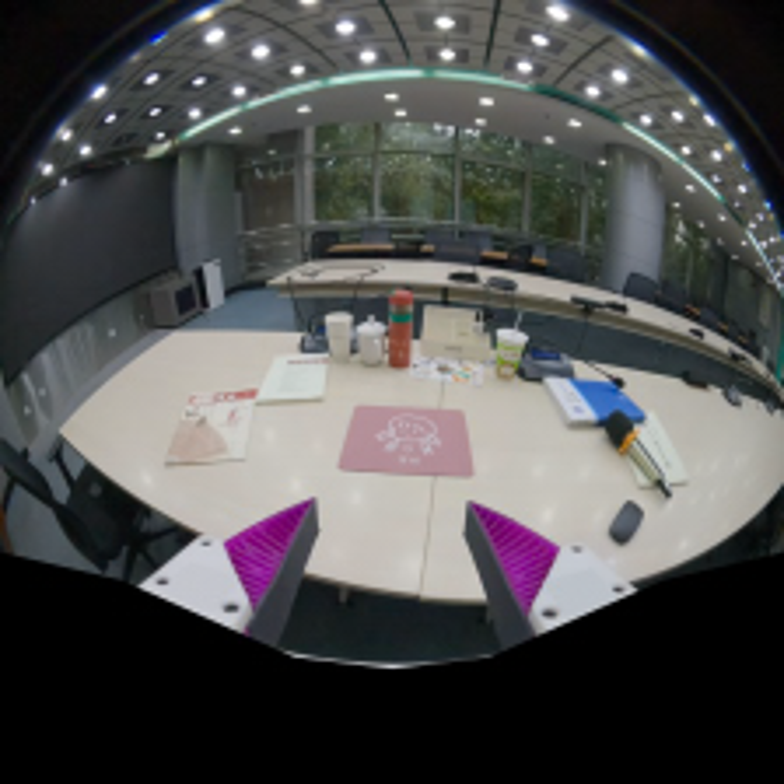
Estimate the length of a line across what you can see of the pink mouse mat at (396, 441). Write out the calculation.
True size ≈ 26.0 cm
Endpoints: (344, 441), (467, 441)
Size in the image = 467 - 344 = 123 px
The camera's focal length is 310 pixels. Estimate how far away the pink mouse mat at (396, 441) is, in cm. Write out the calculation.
Depth = focal length × true size / size in the image = 310 × 26.0 / 123 = 65.5 cm
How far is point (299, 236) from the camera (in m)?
4.760
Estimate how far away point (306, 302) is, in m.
3.257
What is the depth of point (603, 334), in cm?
267.1
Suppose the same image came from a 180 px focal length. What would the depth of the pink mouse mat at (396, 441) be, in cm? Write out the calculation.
Depth = focal length × true size / size in the image = 180 × 26.0 / 123 = 38.0 cm
